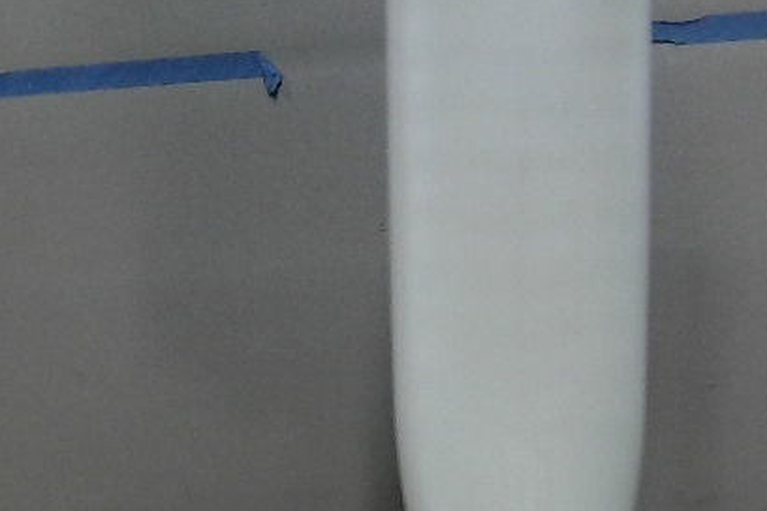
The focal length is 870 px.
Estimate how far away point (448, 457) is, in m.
0.13
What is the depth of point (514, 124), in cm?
12.2
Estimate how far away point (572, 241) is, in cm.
12.3
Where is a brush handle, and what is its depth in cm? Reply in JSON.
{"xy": [519, 46], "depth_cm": 12.2}
